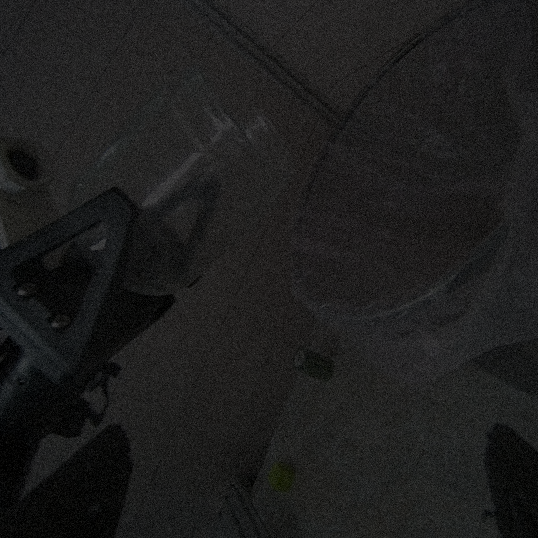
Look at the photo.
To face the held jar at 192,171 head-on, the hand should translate six centimetres to the left and three centimetres up.
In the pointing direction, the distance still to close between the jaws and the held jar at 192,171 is twelve centimetres.
